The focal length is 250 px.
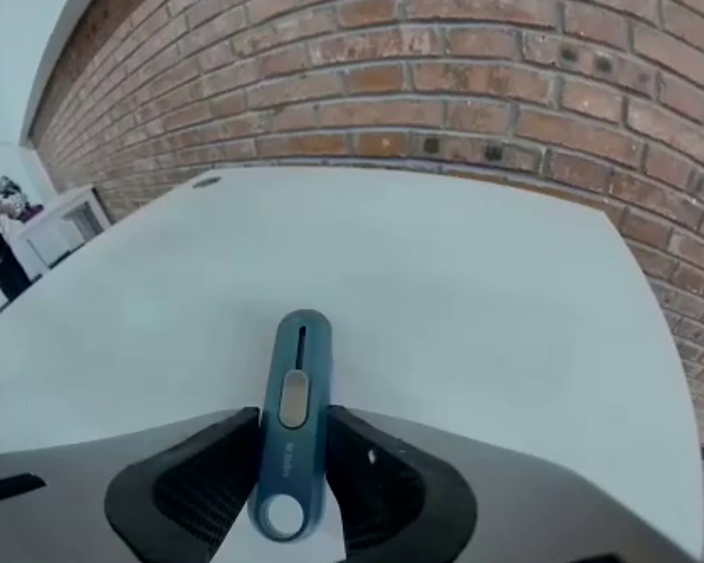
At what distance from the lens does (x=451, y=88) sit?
35.4 cm

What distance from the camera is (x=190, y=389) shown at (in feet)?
0.43

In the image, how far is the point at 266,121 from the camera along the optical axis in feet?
1.61

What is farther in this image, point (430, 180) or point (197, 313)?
point (430, 180)

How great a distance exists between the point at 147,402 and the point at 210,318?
7.9 cm

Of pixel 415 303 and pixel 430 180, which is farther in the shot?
pixel 430 180

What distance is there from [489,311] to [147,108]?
3.241 ft

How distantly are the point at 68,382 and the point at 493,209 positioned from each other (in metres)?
0.47

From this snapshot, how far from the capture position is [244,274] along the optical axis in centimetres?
21.7

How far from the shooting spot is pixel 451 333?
0.17m

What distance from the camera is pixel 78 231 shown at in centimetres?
159.4

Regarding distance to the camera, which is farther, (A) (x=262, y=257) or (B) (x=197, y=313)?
(A) (x=262, y=257)

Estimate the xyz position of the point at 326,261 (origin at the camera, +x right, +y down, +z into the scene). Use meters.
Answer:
(-0.022, -0.018, 0.228)

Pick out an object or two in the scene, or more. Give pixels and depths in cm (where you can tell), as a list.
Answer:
- knife [298, 363]
- table [481, 281]: 20.4 cm

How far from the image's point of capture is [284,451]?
8.7cm

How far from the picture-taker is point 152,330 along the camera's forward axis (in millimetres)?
165

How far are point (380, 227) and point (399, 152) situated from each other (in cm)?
26.7

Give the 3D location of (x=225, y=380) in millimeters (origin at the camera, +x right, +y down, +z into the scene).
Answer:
(-76, 63, 138)
